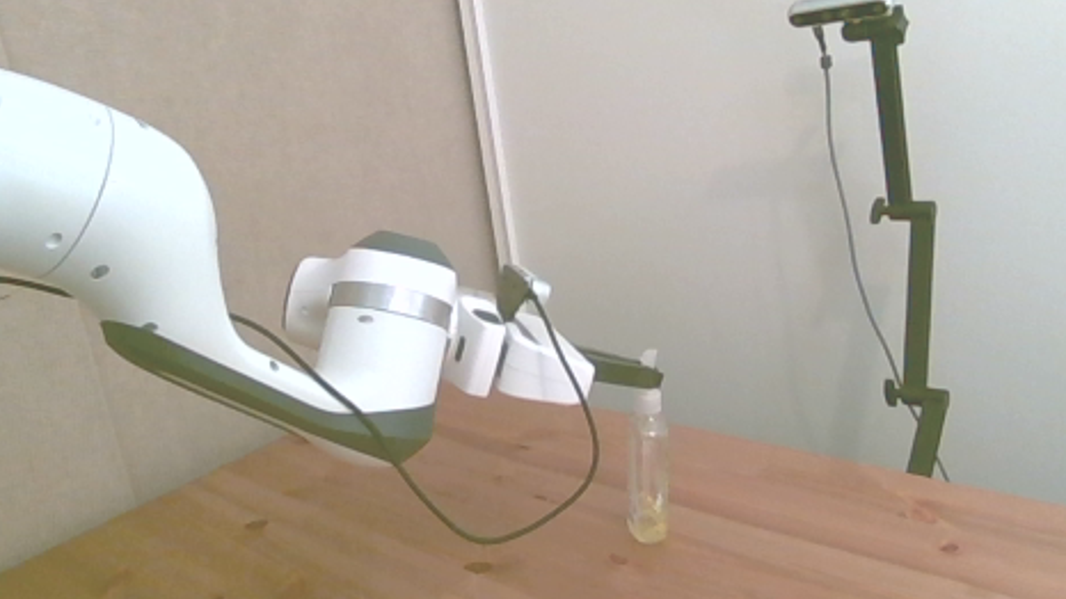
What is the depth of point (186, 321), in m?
0.547
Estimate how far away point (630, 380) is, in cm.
85.5
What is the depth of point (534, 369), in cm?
74.3
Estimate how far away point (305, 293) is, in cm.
73.8
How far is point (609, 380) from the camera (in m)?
0.846
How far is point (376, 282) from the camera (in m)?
0.677
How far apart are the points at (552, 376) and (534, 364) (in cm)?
1.8
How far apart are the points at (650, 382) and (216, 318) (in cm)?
43.6
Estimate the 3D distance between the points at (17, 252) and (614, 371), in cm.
51.2
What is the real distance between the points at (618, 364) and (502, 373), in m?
0.142
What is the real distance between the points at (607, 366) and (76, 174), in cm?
49.4
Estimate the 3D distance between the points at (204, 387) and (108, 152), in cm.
16.4
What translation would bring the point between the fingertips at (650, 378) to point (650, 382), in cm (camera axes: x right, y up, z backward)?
-0.1, -0.3, 0.9
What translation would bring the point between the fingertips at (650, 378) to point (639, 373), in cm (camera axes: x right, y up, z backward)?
-1.3, 0.6, 1.6
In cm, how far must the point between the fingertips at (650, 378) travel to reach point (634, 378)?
2.4
